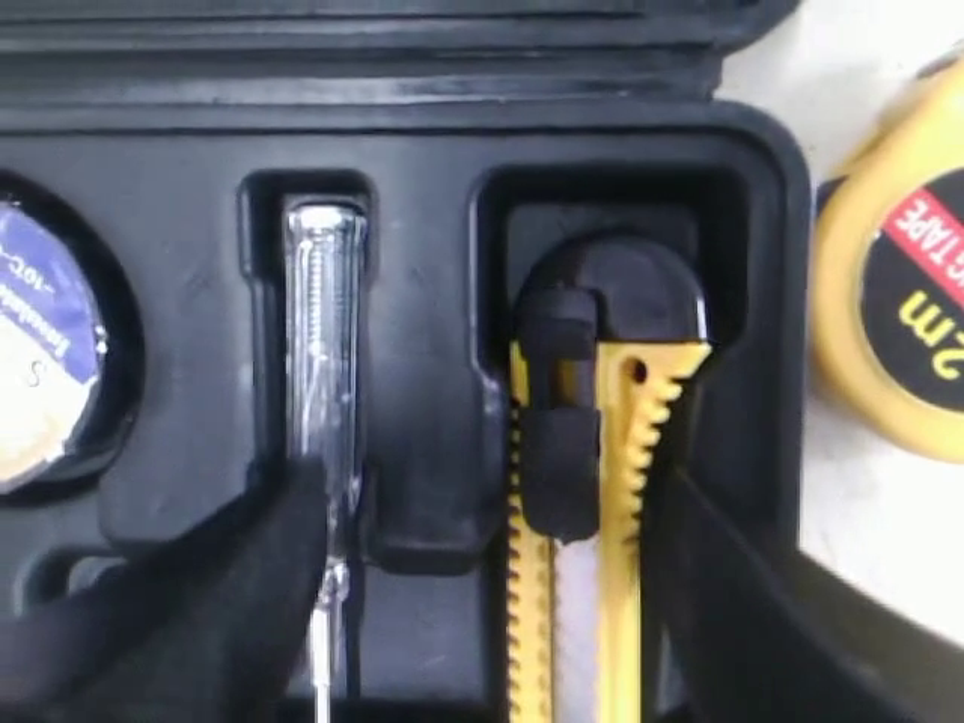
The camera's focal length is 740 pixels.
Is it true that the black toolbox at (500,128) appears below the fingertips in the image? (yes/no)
No
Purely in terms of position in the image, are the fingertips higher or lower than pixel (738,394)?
Lower
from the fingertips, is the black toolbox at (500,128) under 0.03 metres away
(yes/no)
No
